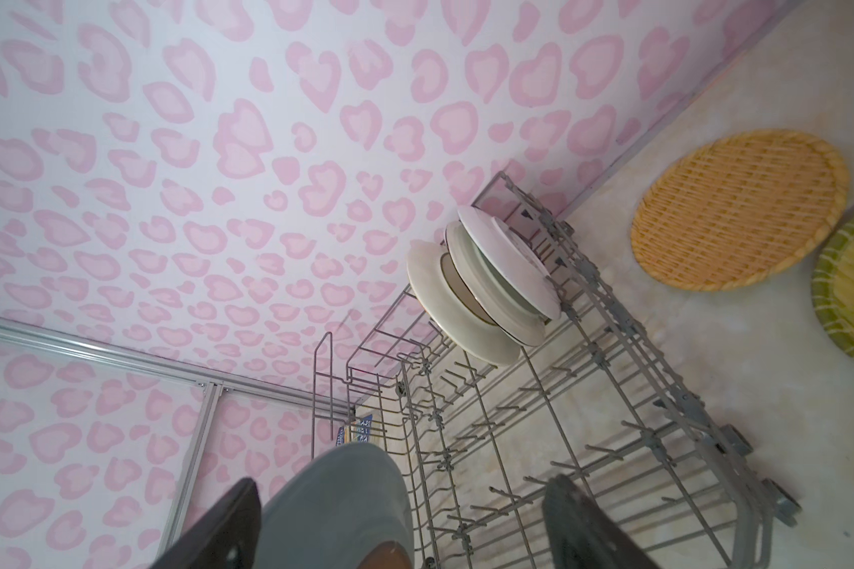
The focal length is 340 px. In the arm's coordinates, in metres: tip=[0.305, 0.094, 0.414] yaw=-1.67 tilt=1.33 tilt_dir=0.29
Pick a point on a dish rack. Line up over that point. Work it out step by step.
Dish rack: at (590, 410)
Going straight down, the gripper lands at: (737, 538)
Gap right in the image ≈ -0.134 m
Gap up in the image ≈ 0.149 m
Image right, in the arm's axes = (cos(yaw), sin(yaw)) = (cos(-1.67), sin(-1.67)) = (-0.099, -0.995)
Image up, in the arm's axes = (-sin(yaw), cos(yaw)) = (0.995, -0.099)
Move = gap right × image right + gap up × image up = -0.134 × (-0.099, -0.995) + 0.149 × (0.995, -0.099) = (0.162, 0.119) m
New position = tip + move = (0.305, 0.094) + (0.162, 0.119) = (0.467, 0.213) m
Length of the move = √(0.162² + 0.119²) = 0.201 m
Lined up already (within 0.02 m)? 0.201 ≥ 0.02, so no
